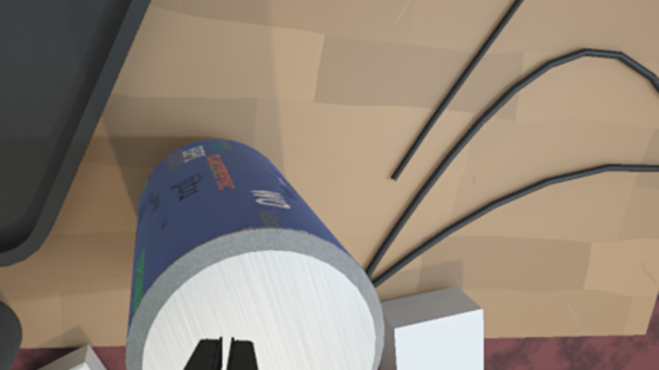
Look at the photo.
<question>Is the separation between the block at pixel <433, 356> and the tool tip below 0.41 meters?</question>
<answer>Yep.</answer>
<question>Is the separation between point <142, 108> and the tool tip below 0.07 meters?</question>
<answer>Nope.</answer>
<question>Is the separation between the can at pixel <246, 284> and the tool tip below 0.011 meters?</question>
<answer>Nope.</answer>
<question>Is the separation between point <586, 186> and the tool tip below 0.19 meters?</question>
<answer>Nope.</answer>
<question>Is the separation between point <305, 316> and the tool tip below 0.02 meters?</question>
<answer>Nope.</answer>
